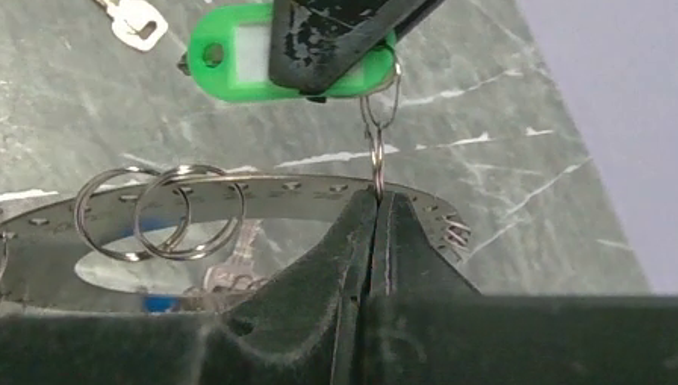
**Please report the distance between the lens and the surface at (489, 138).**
50.4 cm

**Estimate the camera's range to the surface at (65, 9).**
30.6 cm

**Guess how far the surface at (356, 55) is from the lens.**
13.9 cm

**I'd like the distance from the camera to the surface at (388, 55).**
14.4 cm

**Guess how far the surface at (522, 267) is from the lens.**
46.4 cm

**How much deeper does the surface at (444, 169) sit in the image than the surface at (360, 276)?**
35.4 cm

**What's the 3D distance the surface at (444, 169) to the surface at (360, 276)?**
36.2 cm

